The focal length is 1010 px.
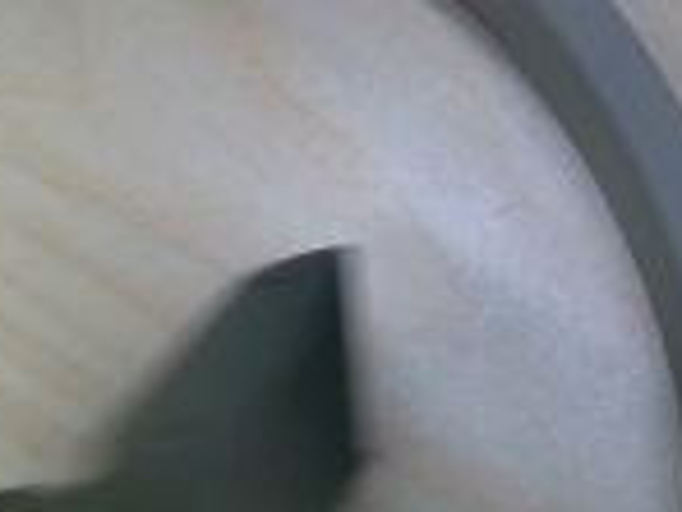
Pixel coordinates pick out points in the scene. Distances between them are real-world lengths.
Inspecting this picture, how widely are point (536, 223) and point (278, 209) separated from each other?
0.098 ft

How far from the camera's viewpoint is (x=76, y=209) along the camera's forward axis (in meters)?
0.126

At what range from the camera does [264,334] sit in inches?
3.15

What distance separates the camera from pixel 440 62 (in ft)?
0.400

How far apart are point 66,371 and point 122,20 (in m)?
0.044

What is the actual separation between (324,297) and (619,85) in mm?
39

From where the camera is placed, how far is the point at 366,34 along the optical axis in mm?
125

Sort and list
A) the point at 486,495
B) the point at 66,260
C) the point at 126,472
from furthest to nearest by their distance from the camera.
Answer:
the point at 66,260 > the point at 486,495 > the point at 126,472

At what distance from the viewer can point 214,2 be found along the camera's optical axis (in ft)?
0.432

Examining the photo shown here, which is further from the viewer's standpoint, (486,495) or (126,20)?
(126,20)

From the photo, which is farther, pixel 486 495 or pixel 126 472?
pixel 486 495

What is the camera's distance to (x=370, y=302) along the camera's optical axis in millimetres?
114

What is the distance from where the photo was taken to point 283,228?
0.119 m

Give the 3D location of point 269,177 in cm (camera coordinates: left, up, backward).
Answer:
(0.8, 0.9, -12.2)

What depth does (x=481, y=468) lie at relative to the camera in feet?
0.345

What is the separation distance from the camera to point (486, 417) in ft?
0.350

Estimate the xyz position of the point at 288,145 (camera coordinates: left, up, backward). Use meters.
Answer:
(0.006, 0.013, -0.123)

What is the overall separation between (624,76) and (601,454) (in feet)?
0.131

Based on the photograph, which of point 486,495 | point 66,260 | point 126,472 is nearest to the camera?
point 126,472

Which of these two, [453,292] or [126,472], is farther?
[453,292]

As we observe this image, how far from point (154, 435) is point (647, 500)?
0.055 meters

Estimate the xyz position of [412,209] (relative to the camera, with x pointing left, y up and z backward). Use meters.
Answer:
(-0.009, 0.005, -0.116)
